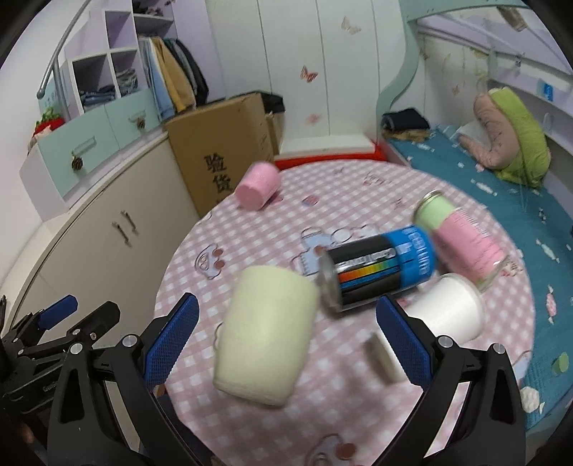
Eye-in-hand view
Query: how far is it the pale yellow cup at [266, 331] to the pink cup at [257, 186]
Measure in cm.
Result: Close to 25.6 centimeters.
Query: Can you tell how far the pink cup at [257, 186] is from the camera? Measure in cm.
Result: 35.3 centimeters or so.
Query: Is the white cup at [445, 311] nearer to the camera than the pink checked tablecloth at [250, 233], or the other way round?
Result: The closer one is the white cup.
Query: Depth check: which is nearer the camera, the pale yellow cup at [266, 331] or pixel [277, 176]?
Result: That would be the pale yellow cup at [266, 331].
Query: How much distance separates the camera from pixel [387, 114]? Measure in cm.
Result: I'd say 126.8 centimeters.
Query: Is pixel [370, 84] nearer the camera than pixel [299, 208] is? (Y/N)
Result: N
